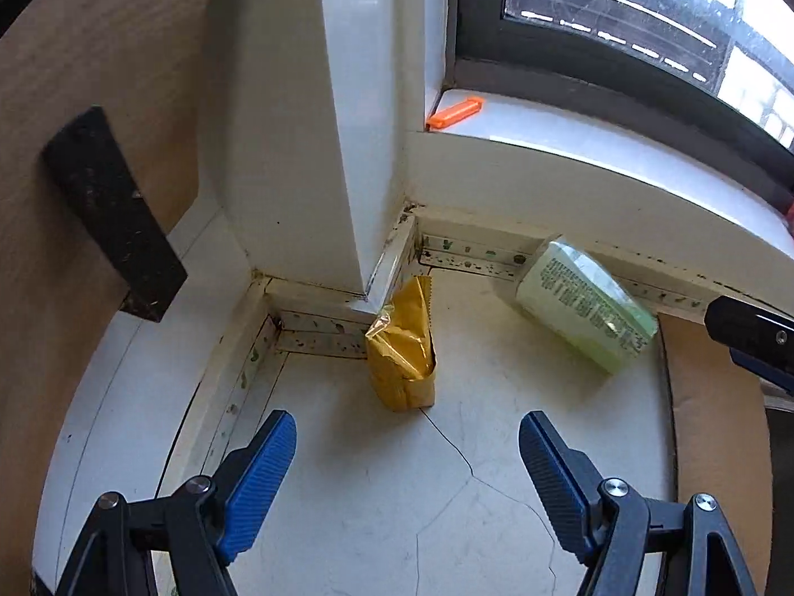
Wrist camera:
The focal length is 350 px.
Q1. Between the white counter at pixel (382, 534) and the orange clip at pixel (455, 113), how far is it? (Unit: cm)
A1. Best guess: 30.3 centimetres.

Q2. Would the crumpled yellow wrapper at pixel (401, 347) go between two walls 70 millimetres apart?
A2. Yes.

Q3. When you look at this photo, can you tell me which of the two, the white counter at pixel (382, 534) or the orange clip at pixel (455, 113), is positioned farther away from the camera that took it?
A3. The orange clip is further away.

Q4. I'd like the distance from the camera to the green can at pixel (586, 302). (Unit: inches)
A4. That's 8.4 inches.

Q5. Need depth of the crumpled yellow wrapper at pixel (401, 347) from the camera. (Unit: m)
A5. The depth is 0.205 metres.

